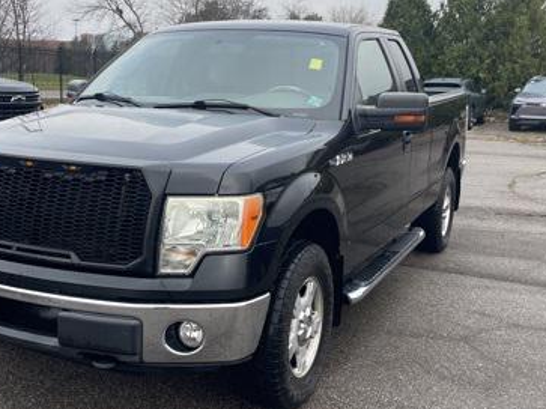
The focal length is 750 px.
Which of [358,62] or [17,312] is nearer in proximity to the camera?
[17,312]

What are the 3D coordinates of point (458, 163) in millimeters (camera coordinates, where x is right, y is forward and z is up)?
(1762, 7417, 400)

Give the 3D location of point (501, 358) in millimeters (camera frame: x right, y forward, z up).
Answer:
(1308, 4505, -888)

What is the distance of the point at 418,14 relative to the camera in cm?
2949

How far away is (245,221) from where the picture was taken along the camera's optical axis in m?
3.04

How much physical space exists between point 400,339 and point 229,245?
2.08 m

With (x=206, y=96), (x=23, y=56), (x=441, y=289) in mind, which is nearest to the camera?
(x=206, y=96)

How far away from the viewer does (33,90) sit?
11.7m

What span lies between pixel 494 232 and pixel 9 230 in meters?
6.12

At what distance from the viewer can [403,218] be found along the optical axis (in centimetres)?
541

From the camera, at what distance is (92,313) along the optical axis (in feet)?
9.55

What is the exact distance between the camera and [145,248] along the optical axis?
2.96 metres

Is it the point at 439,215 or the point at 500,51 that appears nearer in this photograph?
the point at 439,215

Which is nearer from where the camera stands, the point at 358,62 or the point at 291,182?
the point at 291,182

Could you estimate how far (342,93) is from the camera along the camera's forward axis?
14.1 ft

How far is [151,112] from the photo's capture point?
4061 millimetres

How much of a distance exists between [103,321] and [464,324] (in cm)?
293

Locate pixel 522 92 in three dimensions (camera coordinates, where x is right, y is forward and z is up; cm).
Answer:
(736, 2308, 334)

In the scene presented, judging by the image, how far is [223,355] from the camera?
3.04m

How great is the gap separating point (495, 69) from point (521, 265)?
2293cm

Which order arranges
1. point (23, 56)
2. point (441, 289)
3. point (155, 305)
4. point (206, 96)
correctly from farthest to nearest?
point (23, 56) > point (441, 289) > point (206, 96) > point (155, 305)

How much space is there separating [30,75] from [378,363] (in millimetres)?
23598

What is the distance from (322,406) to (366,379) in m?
0.44
